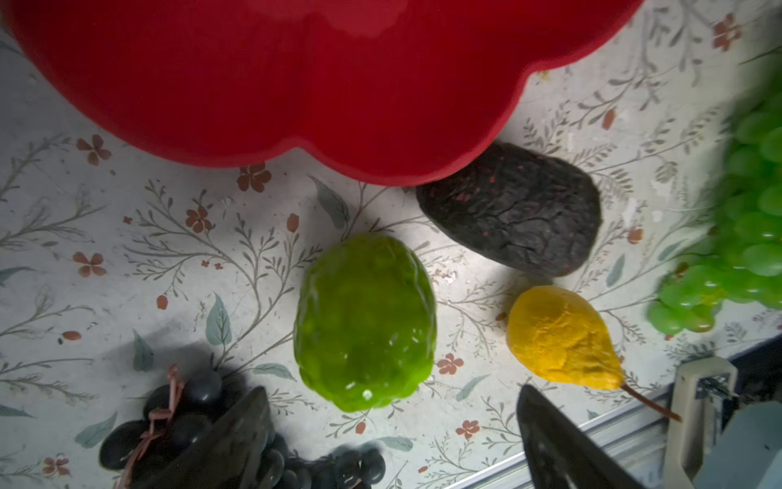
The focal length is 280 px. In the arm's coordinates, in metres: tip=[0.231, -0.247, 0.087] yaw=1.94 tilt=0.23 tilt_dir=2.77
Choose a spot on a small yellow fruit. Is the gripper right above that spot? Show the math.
Small yellow fruit: at (553, 333)
Spot straight below the gripper: (384, 382)
Offset right in the image ≈ 0.099 m
Offset up in the image ≈ -0.011 m (as if seen from straight overhead; perspective puts the point's pixel above the landing spot)
Image right, in the arm's axes = (cos(yaw), sin(yaw)) = (cos(1.94), sin(1.94)) = (-0.361, 0.933)
Image up, in the arm's axes = (-sin(yaw), cos(yaw)) = (-0.933, -0.361)
Move = offset right × image right + offset up × image up = 0.099 × (-0.361, 0.933) + (-0.011) × (-0.933, -0.361) = (-0.025, 0.096) m
Target = tip + move = (0.231, -0.247) + (-0.025, 0.096) = (0.206, -0.151) m
Length of the move = √((-0.025)² + 0.096²) = 0.099 m
Lined up (within 0.02 m)? 0.099 ≥ 0.02, so no
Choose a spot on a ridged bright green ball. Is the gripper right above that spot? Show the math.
Ridged bright green ball: at (364, 321)
Spot straight below the gripper: (384, 382)
Offset right in the image ≈ -0.007 m
Offset up in the image ≈ 0.022 m
Image right, in the arm's axes = (cos(yaw), sin(yaw)) = (cos(1.94), sin(1.94)) = (-0.361, 0.933)
Image up, in the arm's axes = (-sin(yaw), cos(yaw)) = (-0.933, -0.361)
Move = offset right × image right + offset up × image up = -0.007 × (-0.361, 0.933) + 0.022 × (-0.933, -0.361) = (-0.018, -0.014) m
Target = tip + move = (0.231, -0.247) + (-0.018, -0.014) = (0.213, -0.261) m
Length of the move = √((-0.018)² + (-0.014)²) = 0.023 m
Lined up (within 0.02 m)? 0.023 ≥ 0.02, so no
